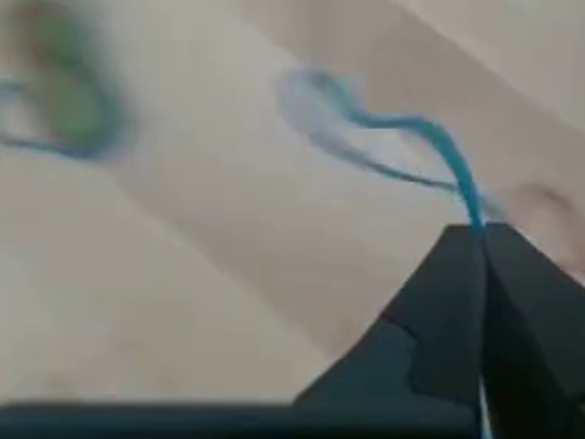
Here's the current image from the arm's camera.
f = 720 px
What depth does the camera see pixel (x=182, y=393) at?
Somewhere near 12.6 inches.
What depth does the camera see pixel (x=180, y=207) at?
Somewhere near 12.8 inches.
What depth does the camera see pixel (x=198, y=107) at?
Somewhere near 12.9 inches.
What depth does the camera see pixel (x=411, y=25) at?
Somewhere near 12.4 inches.
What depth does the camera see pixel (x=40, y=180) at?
Somewhere near 13.3 inches.
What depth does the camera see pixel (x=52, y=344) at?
Somewhere near 13.0 inches.
